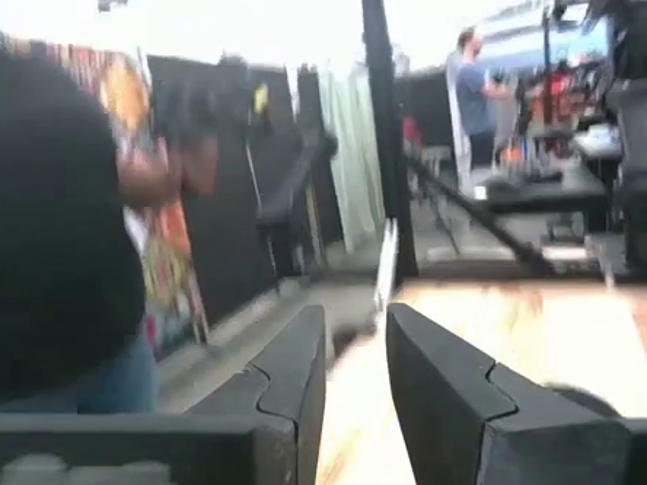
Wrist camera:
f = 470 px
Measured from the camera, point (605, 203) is 107.7cm away.
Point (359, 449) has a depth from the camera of 42.0cm.
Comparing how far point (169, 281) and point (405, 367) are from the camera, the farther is point (169, 281).
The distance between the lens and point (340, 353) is 61.1cm.
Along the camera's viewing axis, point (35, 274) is 59.8cm out.
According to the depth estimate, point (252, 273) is 348.8cm from the camera.
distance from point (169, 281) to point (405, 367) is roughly 282.3cm
